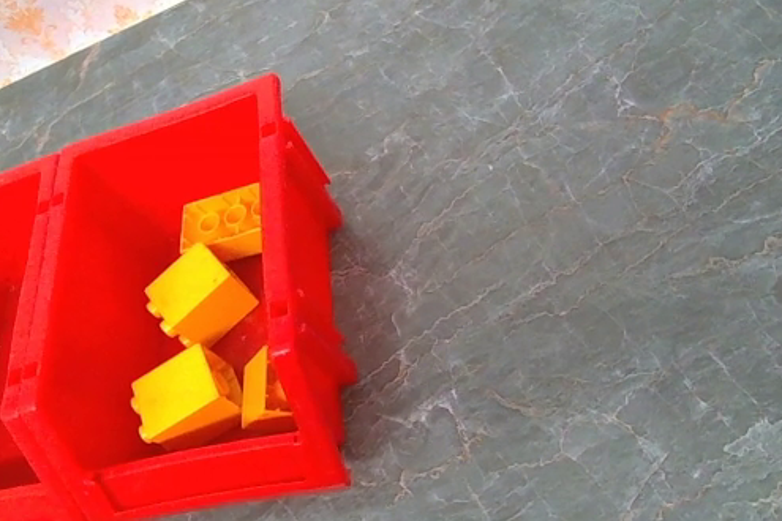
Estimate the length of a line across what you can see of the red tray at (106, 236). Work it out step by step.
True size ≈ 18.2 cm
Edges: (138, 123), (204, 506)
Size in the image = sqrt((204 - 138)^2 + (506 - 123)^2) = 389 px
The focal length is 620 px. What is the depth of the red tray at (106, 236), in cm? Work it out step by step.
Depth = focal length * true size / size in the image = 620 * 18.2 / 389 = 29.0 cm
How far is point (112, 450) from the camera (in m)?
0.278
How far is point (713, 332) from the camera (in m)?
0.252
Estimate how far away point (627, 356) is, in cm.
25.9
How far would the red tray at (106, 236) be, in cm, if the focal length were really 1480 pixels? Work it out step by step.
Depth = focal length * true size / size in the image = 1480 * 18.2 / 389 = 69.2 cm
